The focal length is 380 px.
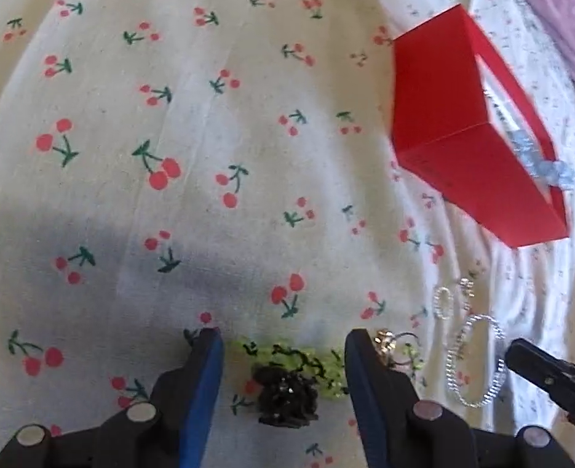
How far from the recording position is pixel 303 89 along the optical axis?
0.16m

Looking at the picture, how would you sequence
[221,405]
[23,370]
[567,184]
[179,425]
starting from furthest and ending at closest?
[567,184]
[221,405]
[23,370]
[179,425]

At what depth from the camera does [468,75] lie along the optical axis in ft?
0.53

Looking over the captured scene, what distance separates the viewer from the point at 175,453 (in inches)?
2.46

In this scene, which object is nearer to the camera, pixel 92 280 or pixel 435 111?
pixel 92 280

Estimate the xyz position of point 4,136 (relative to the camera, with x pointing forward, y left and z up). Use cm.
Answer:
(9.7, 9.4, 3.3)

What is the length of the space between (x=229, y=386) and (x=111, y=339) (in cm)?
4.4

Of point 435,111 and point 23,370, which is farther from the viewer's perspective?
point 435,111

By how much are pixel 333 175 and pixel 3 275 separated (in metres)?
0.14

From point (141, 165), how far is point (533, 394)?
1.238 feet

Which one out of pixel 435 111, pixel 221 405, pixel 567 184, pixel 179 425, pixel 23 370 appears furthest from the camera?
pixel 567 184

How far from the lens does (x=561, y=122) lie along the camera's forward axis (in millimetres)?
435

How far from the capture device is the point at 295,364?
0.13 meters

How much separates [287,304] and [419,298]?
8.2 centimetres

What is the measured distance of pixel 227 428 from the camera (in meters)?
0.12

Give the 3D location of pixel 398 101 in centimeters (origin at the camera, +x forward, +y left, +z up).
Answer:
(19.7, -6.2, 7.4)

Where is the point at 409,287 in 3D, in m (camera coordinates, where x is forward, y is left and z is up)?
(0.182, -0.062, -0.027)

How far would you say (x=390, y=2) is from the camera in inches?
8.70

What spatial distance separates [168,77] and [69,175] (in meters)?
0.05

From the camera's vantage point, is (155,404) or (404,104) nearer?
(155,404)

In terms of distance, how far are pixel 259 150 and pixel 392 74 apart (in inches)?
4.12

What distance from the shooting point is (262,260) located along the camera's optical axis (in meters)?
0.14

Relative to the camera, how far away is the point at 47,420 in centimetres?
9.0
